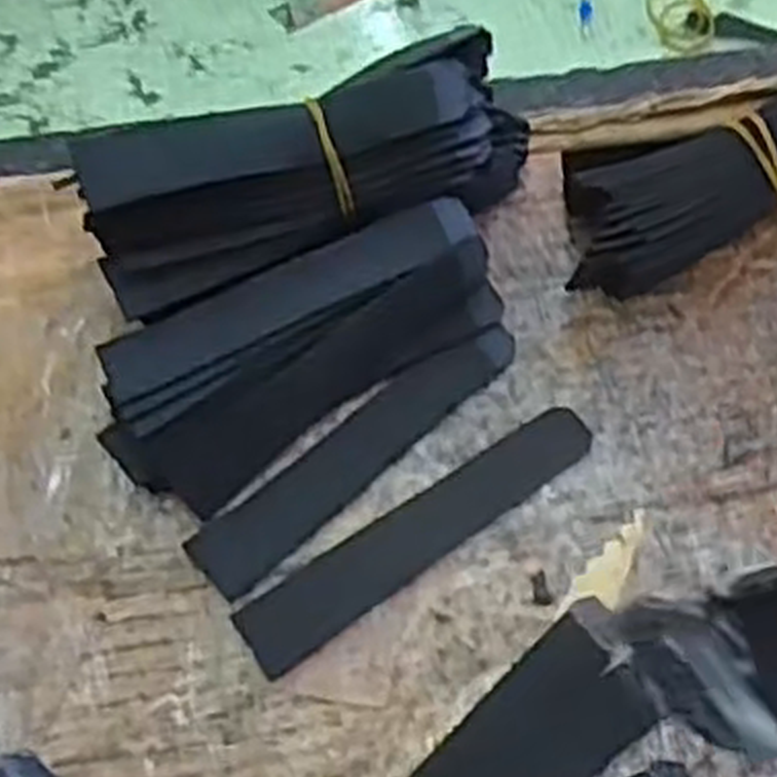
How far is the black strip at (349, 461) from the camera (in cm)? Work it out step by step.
Edges: (205, 576), (498, 324)
Real size ≈ 11.7 cm
Size in pixels = √((498 - 205)² + (576 - 324)²) = 386 px
Focal length ≈ 1150 px
Depth = focal length · real size / size in pixels = 1150 · 11.7 / 386 = 34.9 cm
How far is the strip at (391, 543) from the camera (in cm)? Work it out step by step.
Edges: (250, 650), (586, 425)
Real size ≈ 11.9 cm
Size in pixels = √((586 - 250)² + (650 - 425)²) = 404 px
Depth = focal length · real size / size in pixels = 1150 · 11.9 / 404 = 33.9 cm
